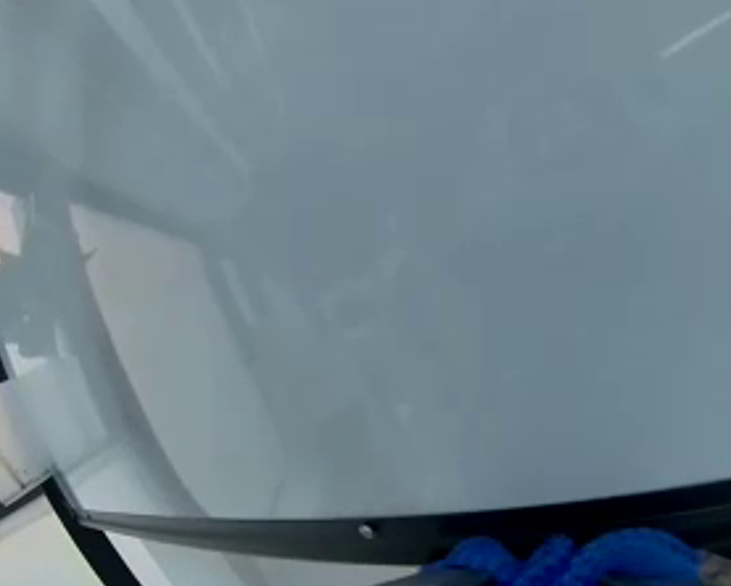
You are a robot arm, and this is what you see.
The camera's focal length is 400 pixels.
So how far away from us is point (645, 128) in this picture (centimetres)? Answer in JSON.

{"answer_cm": 5.4}

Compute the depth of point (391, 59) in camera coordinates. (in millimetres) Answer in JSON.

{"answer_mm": 80}

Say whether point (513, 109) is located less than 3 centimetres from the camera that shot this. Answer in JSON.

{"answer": false}

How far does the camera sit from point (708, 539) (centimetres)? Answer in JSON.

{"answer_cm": 6.4}

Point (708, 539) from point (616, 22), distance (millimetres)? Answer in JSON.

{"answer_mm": 123}

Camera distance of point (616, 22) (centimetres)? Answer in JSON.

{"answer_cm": 5.4}

